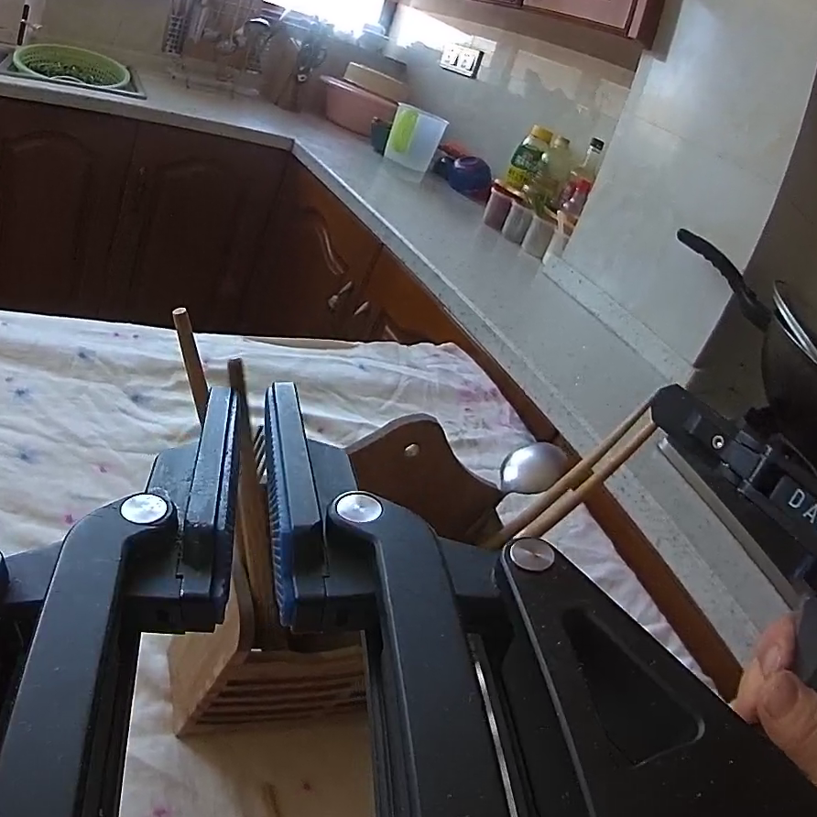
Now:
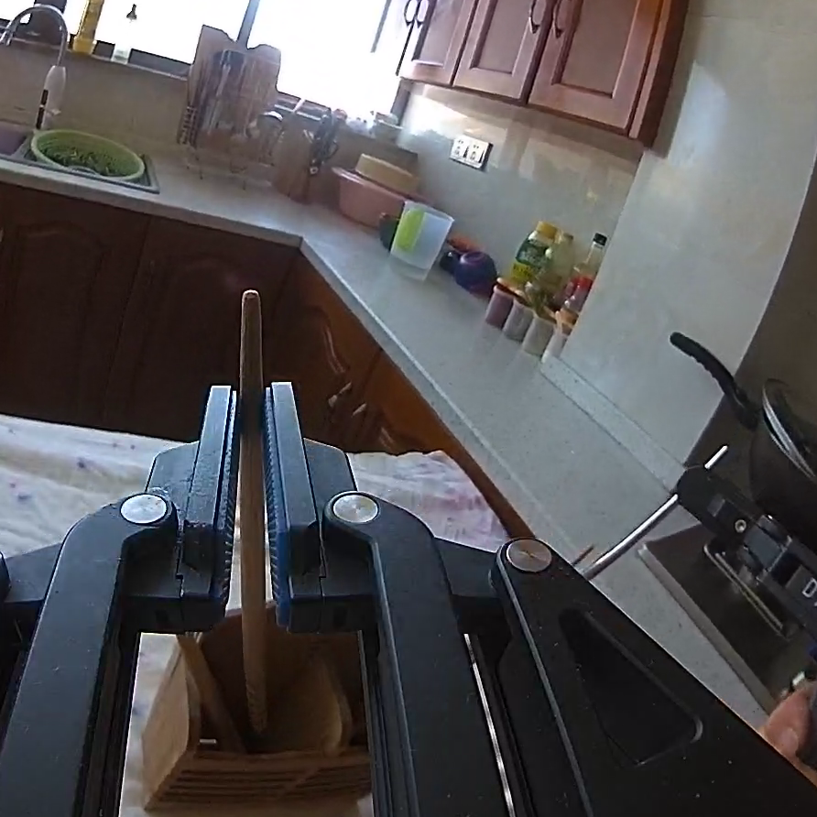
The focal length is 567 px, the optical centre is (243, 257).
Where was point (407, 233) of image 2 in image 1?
[401, 134]
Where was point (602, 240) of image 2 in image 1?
[599, 144]
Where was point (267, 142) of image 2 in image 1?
[254, 50]
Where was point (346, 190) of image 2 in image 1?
[335, 97]
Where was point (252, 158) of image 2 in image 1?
[239, 67]
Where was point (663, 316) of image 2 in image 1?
[668, 214]
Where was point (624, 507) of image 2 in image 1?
[639, 404]
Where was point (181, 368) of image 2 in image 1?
[174, 279]
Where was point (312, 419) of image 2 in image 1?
[313, 321]
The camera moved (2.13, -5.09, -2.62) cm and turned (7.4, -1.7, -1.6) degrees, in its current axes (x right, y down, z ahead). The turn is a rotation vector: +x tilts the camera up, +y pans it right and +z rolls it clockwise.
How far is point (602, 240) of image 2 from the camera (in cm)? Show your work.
In image 1: (599, 144)
Lens distortion: too large to triangulate
Depth ≈ 106.0 cm
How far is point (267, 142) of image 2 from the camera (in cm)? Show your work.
In image 1: (254, 50)
Lens distortion: too large to triangulate
Depth ≈ 161.3 cm
